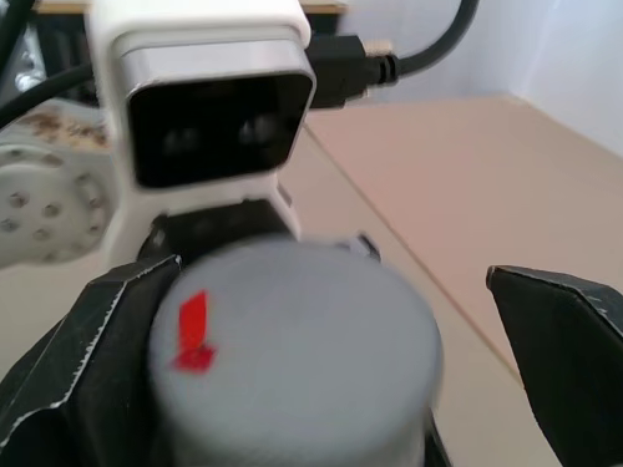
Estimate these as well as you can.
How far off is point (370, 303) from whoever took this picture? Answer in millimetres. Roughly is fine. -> 90 millimetres
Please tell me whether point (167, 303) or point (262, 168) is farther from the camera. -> Point (262, 168)
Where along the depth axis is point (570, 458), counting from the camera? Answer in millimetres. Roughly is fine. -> 76 millimetres
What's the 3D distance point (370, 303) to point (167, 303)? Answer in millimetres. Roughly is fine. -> 36 millimetres
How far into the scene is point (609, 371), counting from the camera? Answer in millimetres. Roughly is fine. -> 67 millimetres
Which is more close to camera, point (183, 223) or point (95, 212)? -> Point (183, 223)
